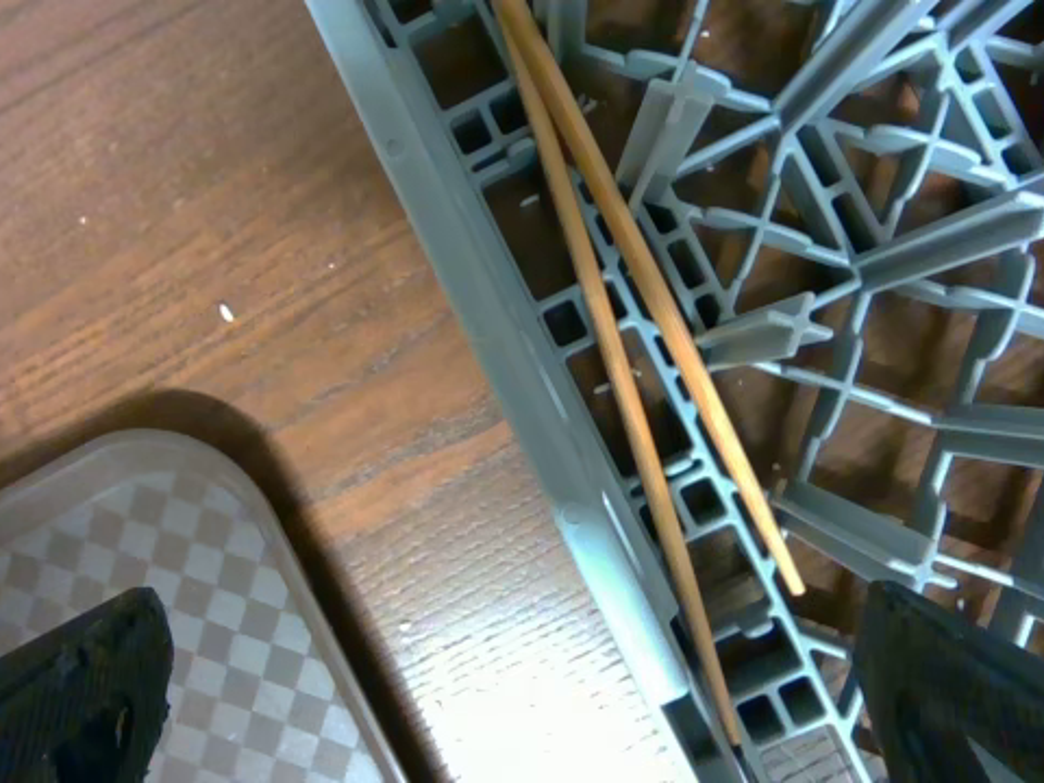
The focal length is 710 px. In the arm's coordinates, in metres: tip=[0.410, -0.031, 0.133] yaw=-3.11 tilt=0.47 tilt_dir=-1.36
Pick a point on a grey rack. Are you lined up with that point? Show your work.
Grey rack: pixel (862, 46)
Where the gripper would land: (535, 508)
Gap right in the image ≈ 0.078 m
Gap up in the image ≈ 0.119 m
Image right, in the arm's axes = (cos(yaw), sin(yaw)) = (cos(-3.11), sin(-3.11)) = (-1.000, -0.032)
Image up, in the arm's axes = (-sin(yaw), cos(yaw)) = (0.032, -1.000)
Move = gap right · image right + gap up · image up = 0.078 · (-1.000, -0.032) + 0.119 · (0.032, -1.000) = (-0.074, -0.121) m
Goal = tip + move = (0.410, -0.031) + (-0.074, -0.121) = (0.336, -0.152) m
Distance to move = √((-0.074)² + (-0.121)²) = 0.142 m
Lined up (within 0.02 m)? 0.142 ≥ 0.02, so no
